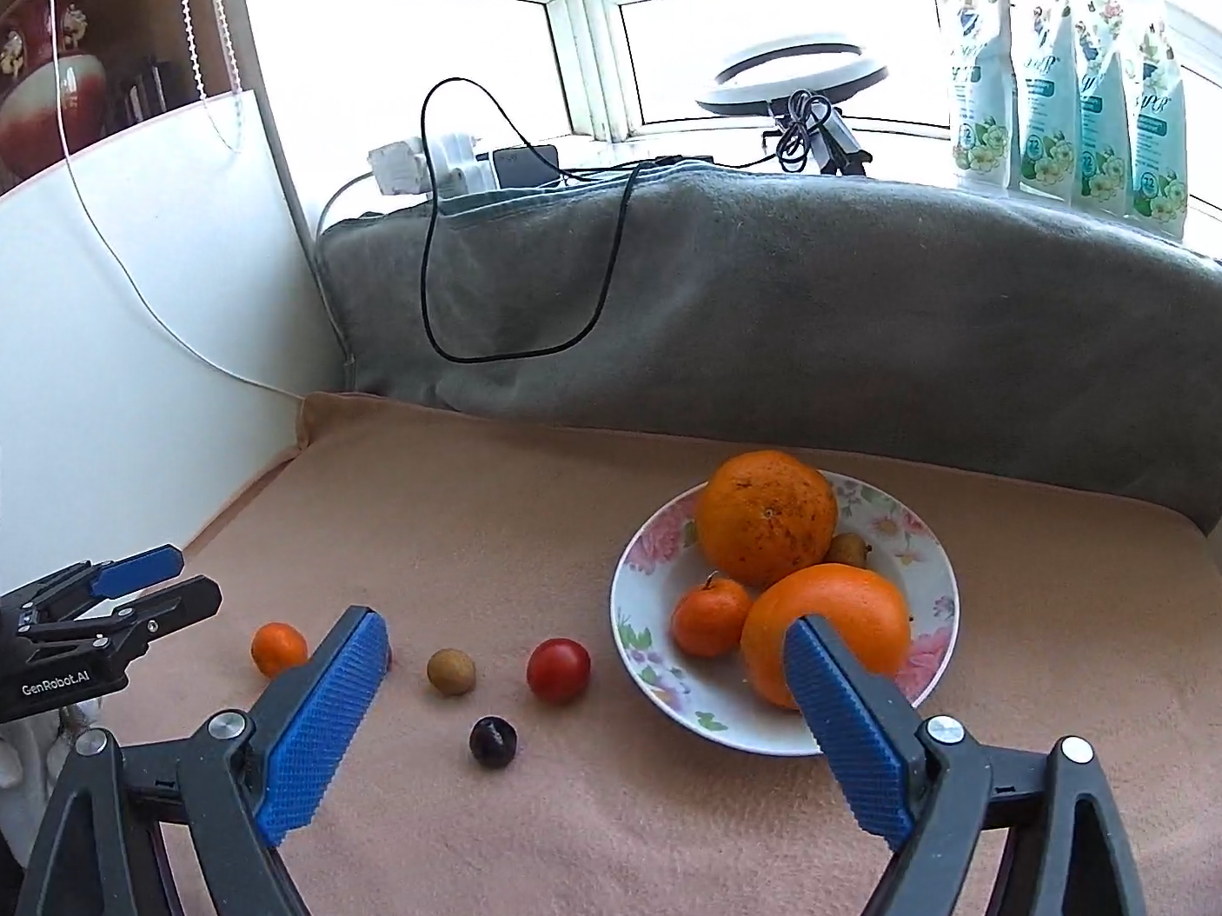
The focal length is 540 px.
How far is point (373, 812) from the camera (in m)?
0.210
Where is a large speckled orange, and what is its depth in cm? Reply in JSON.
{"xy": [767, 517], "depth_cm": 25.0}
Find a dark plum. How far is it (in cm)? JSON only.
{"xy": [493, 740], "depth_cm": 22.3}
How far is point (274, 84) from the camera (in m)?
0.368
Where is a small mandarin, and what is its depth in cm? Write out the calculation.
Pixel: (708, 614)
Edge pixels: (696, 657), (722, 579)
Span in the image = √((722 - 696)² + (657 - 579)²) = 82 px
Real span ≈ 3.9 cm
Distance = focal length · real span / span in the image = 540 · 3.9 / 82 = 25.7 cm
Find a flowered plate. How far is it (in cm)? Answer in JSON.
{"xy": [917, 530], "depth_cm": 25.2}
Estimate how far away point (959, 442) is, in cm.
28.4
